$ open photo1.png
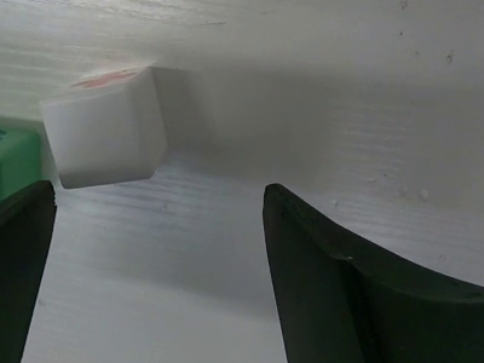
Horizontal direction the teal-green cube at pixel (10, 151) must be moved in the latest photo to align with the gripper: right.
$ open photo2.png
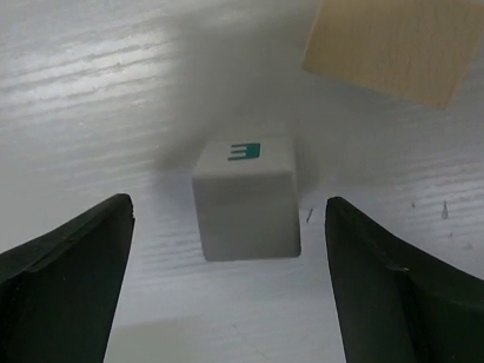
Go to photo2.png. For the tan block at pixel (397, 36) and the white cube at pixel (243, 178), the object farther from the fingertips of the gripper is the tan block.
